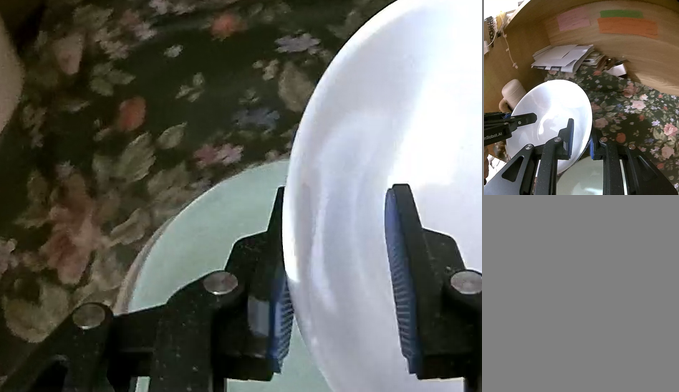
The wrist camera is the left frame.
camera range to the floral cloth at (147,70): 26.7 cm.
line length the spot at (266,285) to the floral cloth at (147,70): 21.3 cm.
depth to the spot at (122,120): 25.7 cm.
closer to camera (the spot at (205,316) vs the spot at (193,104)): The spot at (205,316).
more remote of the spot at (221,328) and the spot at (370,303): The spot at (370,303).
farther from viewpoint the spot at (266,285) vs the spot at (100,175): The spot at (100,175).
